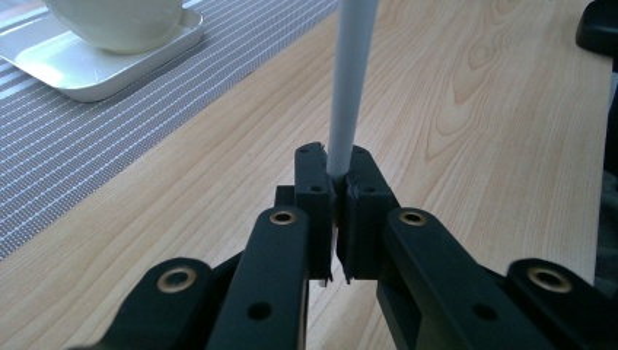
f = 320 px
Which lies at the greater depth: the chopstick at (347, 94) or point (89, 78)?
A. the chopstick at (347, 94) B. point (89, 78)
B
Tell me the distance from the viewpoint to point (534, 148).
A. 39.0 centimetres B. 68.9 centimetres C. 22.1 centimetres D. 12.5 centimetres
C
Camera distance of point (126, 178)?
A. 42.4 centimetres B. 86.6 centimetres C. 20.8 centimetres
C
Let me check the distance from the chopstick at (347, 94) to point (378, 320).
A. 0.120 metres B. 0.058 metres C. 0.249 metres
A
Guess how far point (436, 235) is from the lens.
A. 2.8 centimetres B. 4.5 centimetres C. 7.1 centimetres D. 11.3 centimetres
C
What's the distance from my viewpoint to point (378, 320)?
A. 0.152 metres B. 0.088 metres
A
